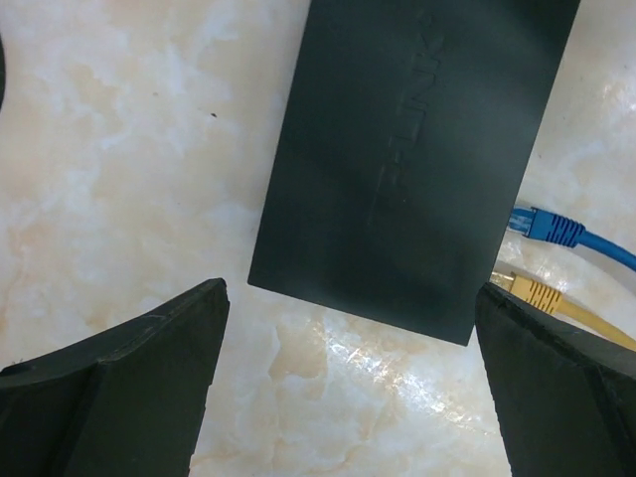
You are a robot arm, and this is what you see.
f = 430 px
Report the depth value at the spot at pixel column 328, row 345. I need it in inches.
approximately 8.5 in

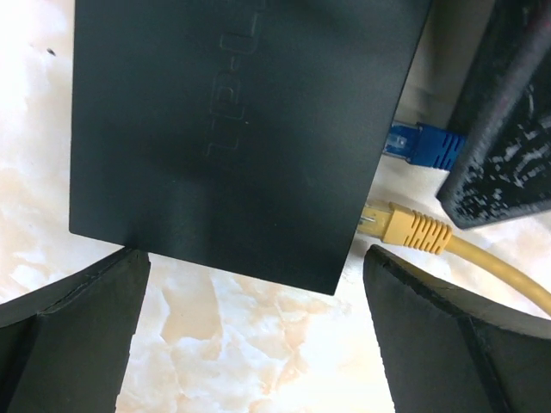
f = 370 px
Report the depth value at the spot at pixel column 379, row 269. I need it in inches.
approximately 5.2 in

